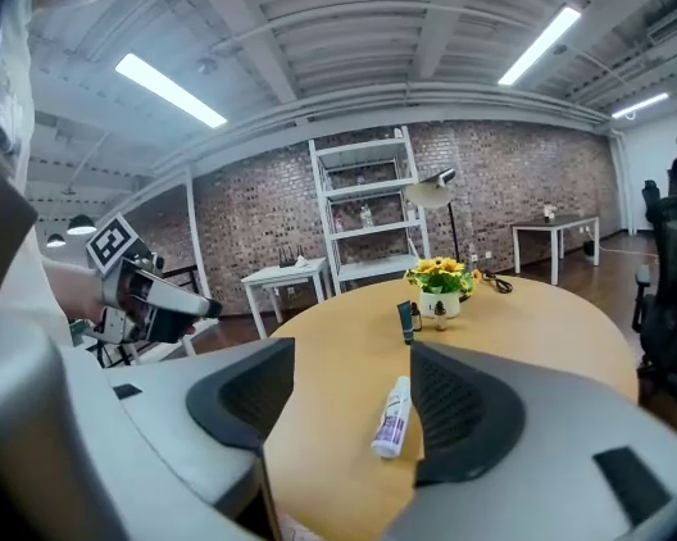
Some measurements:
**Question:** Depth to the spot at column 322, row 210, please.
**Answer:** 181.6 centimetres

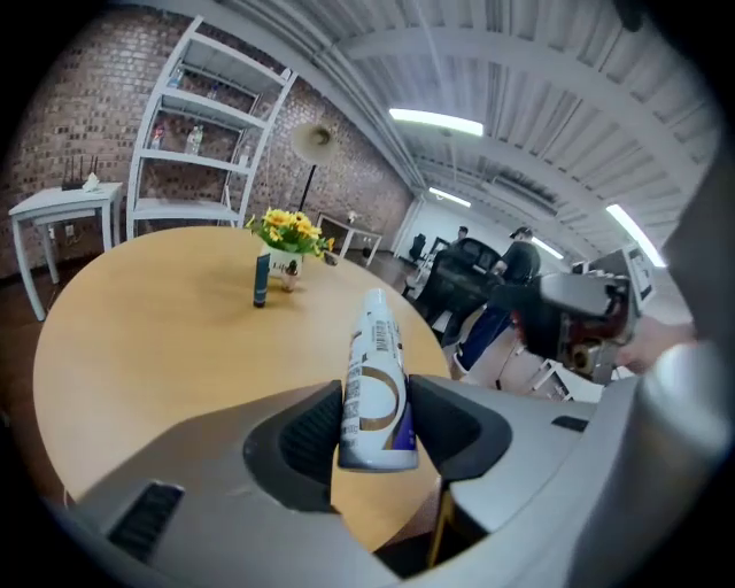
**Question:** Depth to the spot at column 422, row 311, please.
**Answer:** 127.8 centimetres

